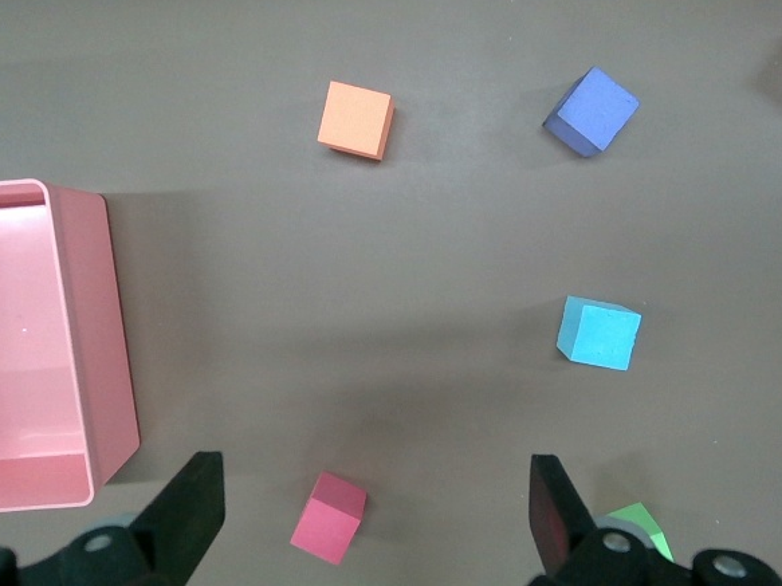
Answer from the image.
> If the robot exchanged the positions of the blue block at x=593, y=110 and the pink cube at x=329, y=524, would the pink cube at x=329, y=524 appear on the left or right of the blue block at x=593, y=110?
right
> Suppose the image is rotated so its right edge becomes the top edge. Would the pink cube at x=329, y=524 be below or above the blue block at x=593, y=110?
below
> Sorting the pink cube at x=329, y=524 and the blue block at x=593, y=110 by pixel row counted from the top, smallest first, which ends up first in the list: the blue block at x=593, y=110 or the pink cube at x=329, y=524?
the blue block
